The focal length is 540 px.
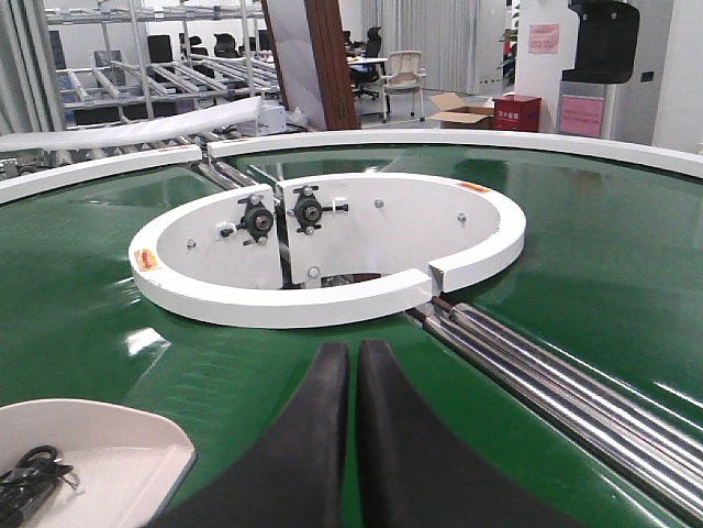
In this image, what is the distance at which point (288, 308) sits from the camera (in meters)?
0.633

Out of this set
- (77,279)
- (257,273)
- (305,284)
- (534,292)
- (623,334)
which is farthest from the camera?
(305,284)

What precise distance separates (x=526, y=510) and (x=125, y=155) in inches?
61.11

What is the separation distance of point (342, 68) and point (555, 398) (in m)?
1.763

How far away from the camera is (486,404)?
51.0cm

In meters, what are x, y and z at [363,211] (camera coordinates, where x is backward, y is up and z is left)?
(-1.174, 0.078, -0.026)

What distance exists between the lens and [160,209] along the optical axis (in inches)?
44.55

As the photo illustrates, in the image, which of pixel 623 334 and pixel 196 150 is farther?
pixel 196 150

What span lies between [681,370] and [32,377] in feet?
2.198

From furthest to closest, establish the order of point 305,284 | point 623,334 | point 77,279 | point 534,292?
point 305,284
point 77,279
point 534,292
point 623,334

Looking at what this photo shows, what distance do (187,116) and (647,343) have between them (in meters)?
1.815

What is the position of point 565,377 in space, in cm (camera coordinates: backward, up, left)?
(-54.5, -12.9, -21.3)

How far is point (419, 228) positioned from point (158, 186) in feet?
2.104

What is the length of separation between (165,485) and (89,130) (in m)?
1.937

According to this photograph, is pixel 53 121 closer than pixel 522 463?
No

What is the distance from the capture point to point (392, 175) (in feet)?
3.807

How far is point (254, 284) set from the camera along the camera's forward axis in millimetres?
1137

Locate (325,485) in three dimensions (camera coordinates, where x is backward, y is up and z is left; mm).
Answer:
(-67, -29, 3)

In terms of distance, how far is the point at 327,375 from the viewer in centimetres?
10.0

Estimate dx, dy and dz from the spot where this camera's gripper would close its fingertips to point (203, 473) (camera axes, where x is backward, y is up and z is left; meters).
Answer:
(-0.327, -0.154, 0.120)

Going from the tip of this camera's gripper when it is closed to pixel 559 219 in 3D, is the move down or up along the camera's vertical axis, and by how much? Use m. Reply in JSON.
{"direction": "up", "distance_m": 0.081}

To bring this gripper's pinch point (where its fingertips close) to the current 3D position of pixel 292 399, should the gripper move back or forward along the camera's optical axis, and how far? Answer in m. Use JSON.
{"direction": "back", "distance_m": 0.031}

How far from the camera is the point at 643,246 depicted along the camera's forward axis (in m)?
0.839

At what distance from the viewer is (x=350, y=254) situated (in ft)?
3.959

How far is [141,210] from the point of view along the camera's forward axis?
3.706ft

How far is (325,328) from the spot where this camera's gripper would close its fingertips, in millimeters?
530
